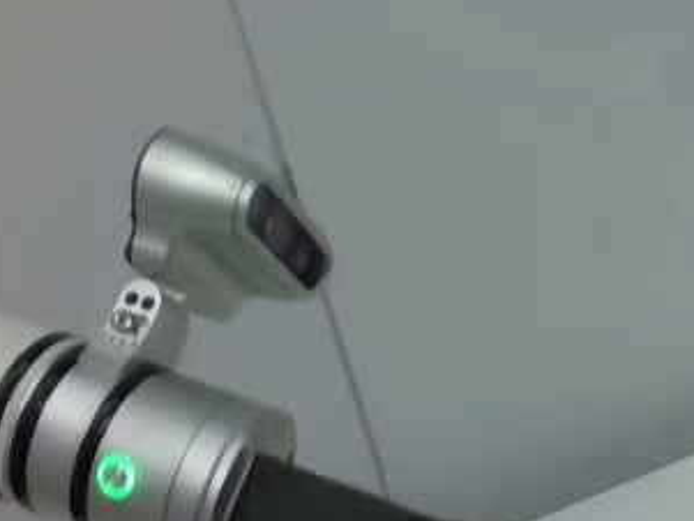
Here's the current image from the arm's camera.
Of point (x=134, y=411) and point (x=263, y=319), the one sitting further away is point (x=263, y=319).
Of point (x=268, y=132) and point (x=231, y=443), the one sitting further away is point (x=268, y=132).
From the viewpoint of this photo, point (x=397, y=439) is 81.2 cm away.
